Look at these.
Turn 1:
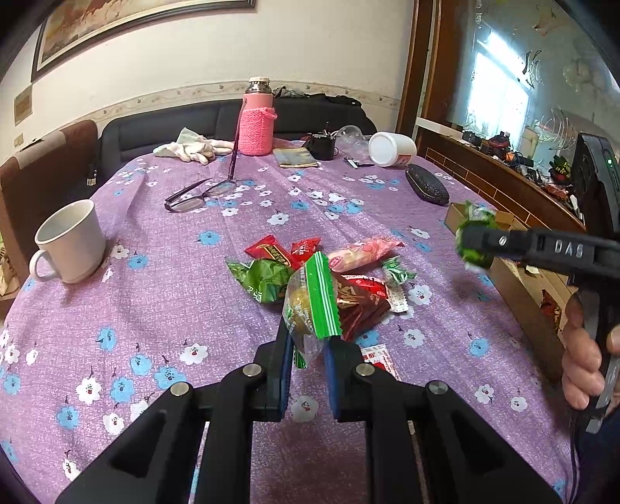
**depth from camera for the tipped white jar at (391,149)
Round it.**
48 centimeters.

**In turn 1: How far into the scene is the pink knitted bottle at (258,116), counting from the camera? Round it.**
44 centimeters.

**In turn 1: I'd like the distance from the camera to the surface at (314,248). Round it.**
23 centimeters.

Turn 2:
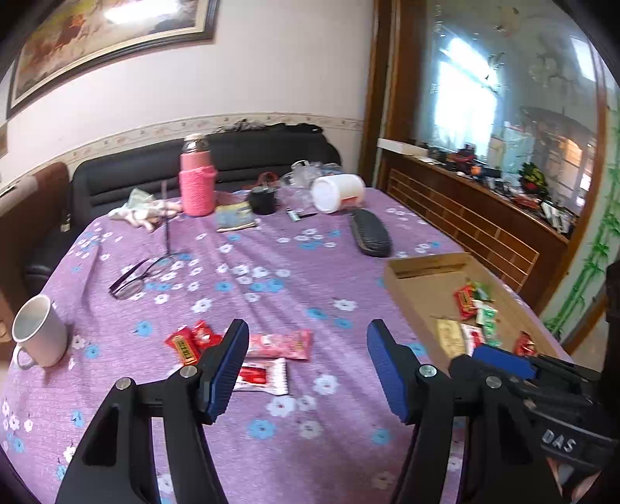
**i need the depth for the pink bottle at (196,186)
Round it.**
46 centimeters.

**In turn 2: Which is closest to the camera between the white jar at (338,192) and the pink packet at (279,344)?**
The pink packet.

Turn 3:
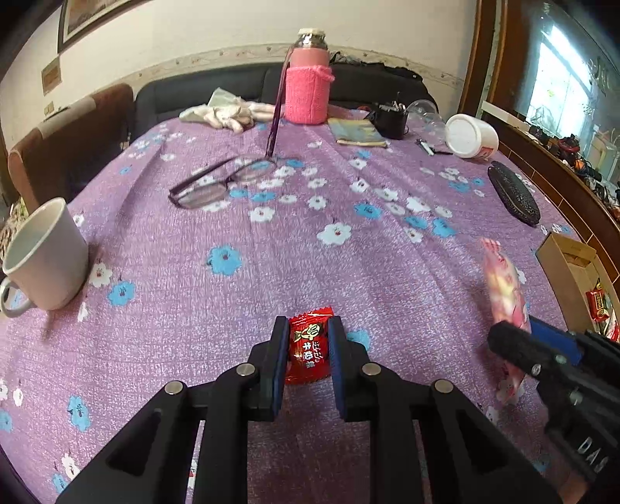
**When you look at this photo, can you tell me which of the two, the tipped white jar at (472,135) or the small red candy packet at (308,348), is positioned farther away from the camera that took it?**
The tipped white jar.

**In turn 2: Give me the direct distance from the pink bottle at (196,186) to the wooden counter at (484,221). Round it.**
105 centimeters.

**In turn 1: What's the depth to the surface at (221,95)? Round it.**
122 centimeters.

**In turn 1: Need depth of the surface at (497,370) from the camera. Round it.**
15 centimeters.

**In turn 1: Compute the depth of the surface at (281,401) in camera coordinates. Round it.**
7 centimeters.

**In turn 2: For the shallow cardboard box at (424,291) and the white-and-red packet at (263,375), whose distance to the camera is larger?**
The shallow cardboard box.

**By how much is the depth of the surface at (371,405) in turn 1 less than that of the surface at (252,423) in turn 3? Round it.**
4 centimeters.

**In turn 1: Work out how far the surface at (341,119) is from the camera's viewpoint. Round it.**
135 centimeters.

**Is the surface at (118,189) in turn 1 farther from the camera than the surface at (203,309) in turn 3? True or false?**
True.

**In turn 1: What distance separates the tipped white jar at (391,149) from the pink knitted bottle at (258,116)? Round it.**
31 centimeters.

